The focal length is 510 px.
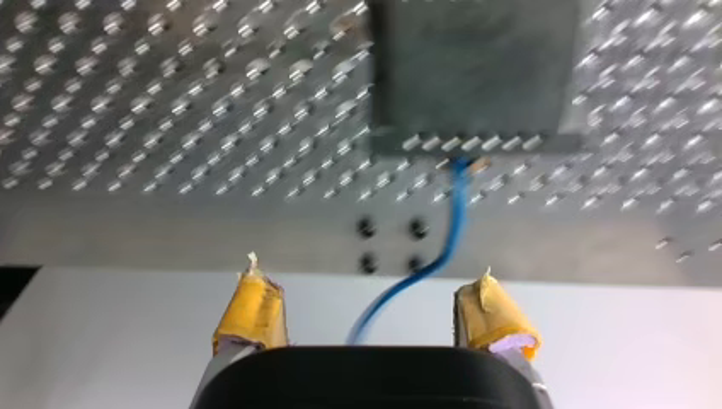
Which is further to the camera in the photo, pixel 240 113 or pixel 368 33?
pixel 240 113

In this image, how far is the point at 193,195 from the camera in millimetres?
289

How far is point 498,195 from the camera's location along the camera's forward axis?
27.8cm

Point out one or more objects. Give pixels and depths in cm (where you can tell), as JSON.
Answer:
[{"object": "blue cable", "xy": [455, 213]}, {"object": "perforated desk", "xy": [171, 103], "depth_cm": 25.2}, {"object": "dark grey block", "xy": [472, 69], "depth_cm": 23.3}]

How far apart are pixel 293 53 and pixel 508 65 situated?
9.7cm

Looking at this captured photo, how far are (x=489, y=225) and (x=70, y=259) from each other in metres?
0.261

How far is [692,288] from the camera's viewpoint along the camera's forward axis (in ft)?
1.035

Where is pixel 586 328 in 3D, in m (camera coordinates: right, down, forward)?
(0.253, 0.123, 0.582)

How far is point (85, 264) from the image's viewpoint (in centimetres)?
33.0

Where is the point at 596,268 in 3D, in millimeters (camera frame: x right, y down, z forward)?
(141, 30, 309)

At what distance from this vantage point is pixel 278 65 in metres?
0.237

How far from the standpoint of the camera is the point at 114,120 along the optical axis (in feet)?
0.851

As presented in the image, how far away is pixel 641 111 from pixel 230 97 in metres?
0.195

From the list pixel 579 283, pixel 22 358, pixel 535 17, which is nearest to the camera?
pixel 535 17

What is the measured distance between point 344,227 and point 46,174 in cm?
16.7

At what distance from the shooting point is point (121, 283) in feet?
2.756

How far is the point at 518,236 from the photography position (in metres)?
0.296

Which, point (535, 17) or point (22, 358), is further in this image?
point (22, 358)
